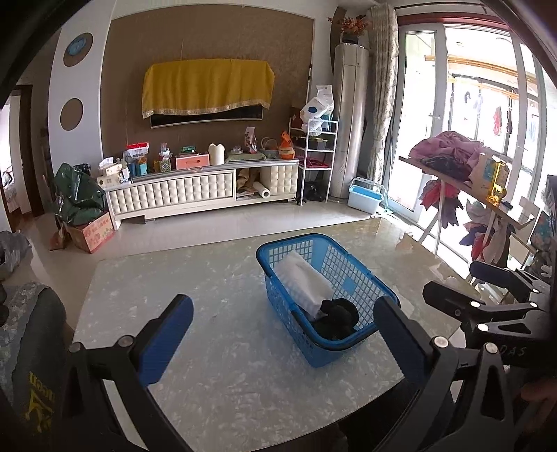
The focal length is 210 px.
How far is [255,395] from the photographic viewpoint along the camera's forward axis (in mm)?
282

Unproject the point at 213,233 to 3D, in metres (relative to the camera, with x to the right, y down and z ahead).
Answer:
(-0.489, 0.001, 1.502)

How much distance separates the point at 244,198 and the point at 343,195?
101.2 centimetres

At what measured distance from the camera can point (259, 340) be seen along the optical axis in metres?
0.383

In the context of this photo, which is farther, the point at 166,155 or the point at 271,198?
the point at 271,198

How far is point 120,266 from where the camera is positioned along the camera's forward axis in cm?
50.8

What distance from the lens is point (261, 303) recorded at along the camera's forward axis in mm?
469

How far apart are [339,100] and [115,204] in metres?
2.174

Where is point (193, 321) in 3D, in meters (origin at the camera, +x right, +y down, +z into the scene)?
(-0.189, 0.190, 0.404)

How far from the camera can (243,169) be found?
1919mm

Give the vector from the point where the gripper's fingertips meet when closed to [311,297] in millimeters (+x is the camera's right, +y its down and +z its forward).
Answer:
(49, 71, 206)

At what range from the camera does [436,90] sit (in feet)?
4.035

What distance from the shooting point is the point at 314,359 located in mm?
312

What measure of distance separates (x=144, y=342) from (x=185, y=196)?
1.720 m

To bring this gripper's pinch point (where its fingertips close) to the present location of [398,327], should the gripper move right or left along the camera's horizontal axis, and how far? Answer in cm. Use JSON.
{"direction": "right", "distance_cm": 5.1}

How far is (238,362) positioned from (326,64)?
2.465 meters

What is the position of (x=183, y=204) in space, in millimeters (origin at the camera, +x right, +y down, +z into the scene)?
(-791, -233, 1604)

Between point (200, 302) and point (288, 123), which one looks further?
point (288, 123)

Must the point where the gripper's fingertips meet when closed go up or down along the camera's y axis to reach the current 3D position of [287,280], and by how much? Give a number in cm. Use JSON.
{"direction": "down", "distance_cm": 4.8}

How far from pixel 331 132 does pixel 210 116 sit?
1.094 metres

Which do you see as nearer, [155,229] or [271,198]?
[155,229]

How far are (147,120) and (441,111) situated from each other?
2.612 m

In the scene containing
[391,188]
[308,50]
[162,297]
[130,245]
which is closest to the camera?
[162,297]

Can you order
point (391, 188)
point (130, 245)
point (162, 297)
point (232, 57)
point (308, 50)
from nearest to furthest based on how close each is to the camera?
point (162, 297) → point (130, 245) → point (232, 57) → point (308, 50) → point (391, 188)

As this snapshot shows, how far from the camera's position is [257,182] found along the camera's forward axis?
2.019 meters

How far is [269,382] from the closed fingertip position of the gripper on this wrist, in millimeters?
286

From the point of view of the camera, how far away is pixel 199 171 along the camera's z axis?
152.5cm
